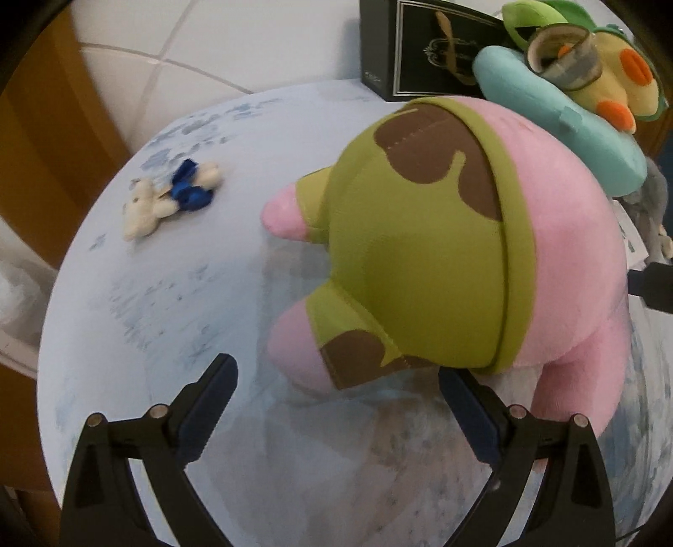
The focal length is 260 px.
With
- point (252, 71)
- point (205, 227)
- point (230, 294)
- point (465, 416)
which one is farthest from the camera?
point (252, 71)

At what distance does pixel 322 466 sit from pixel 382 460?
3.4cm

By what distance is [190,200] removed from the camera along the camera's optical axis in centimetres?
19.6

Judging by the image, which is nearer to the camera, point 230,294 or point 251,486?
point 251,486

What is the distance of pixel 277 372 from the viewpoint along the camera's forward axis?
14.6 centimetres

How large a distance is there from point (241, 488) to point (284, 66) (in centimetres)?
55.6

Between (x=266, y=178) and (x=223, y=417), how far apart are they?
204mm

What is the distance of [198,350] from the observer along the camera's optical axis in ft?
0.503

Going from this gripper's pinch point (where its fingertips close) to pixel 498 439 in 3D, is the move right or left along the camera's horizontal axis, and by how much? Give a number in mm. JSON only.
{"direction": "right", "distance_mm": 52}

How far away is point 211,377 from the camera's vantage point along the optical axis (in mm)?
93

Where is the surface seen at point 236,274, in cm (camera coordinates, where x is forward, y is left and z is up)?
(17.8, 7.2, 0.6)

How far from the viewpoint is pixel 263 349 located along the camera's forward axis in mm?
153

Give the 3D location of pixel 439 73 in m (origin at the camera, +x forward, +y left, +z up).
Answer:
(0.258, -0.150, 0.304)

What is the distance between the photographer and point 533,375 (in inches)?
5.20

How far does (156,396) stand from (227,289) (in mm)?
98

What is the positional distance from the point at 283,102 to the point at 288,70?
11.1cm

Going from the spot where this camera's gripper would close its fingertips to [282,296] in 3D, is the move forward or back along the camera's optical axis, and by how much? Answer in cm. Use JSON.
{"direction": "forward", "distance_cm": 3.8}

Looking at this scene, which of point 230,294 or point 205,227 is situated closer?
point 230,294

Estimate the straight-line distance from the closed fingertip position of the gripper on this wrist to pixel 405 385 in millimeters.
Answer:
49

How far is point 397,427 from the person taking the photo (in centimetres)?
12.9

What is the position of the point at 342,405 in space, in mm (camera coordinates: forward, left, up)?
(136, -4, -70)

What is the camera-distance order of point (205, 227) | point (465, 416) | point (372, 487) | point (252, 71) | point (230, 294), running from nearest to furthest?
point (465, 416), point (372, 487), point (230, 294), point (205, 227), point (252, 71)

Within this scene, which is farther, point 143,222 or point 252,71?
point 252,71

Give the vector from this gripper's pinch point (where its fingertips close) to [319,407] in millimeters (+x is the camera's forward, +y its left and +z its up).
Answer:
(6, 9, -37)

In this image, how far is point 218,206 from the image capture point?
0.212 metres

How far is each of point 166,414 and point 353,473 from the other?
10.6 cm

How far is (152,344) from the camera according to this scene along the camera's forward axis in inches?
6.11
